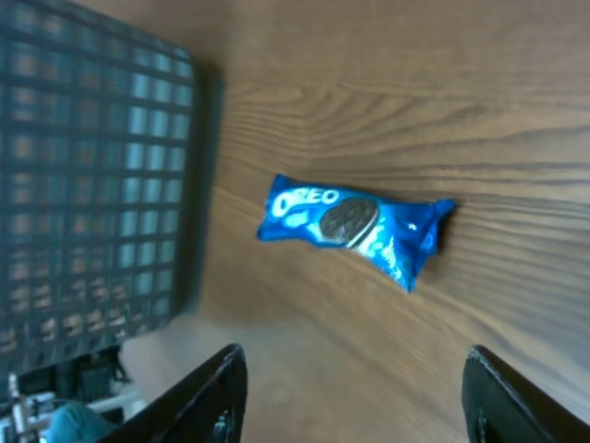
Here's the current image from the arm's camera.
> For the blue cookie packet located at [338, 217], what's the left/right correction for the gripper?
Left by 1.0 cm.
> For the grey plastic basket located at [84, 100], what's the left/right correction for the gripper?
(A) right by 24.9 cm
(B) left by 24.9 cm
(B) left by 24.9 cm
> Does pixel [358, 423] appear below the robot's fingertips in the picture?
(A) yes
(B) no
(A) yes
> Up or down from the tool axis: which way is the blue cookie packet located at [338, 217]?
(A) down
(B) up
(A) down
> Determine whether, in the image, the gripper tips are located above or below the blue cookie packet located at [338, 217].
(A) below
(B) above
(A) below
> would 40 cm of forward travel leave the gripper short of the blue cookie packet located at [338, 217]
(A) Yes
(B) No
(B) No
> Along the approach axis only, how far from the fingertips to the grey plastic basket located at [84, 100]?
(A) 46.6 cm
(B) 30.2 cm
(B) 30.2 cm
